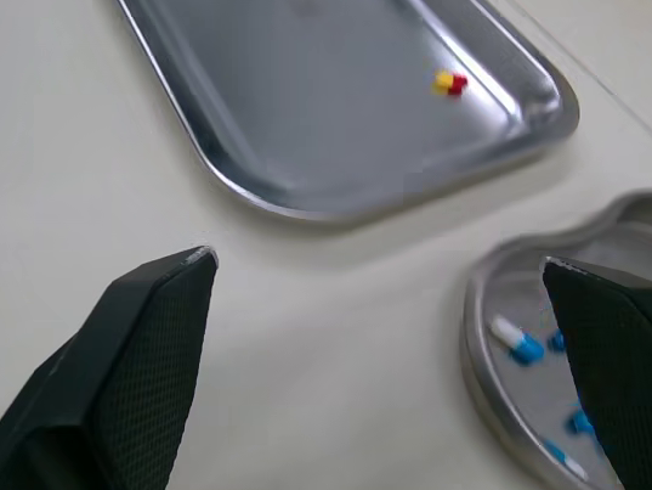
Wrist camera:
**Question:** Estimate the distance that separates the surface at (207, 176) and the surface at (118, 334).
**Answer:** Just about 147mm.

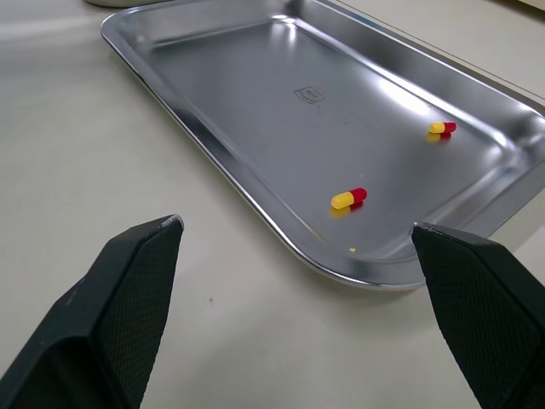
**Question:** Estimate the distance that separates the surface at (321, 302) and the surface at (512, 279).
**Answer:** Just about 90mm.

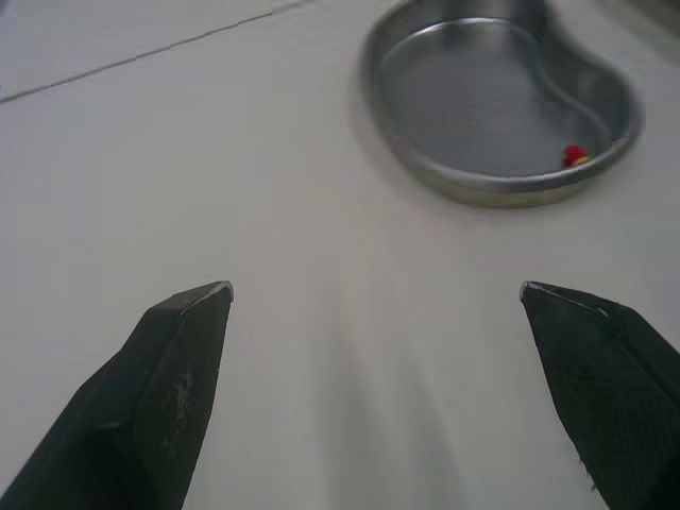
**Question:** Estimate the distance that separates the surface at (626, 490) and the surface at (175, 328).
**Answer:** Just about 76mm.

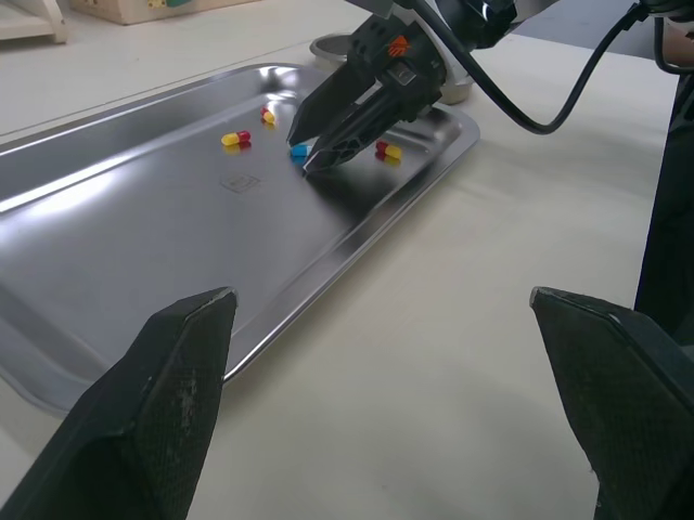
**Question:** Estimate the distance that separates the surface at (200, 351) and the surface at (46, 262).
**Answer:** Just about 191mm.

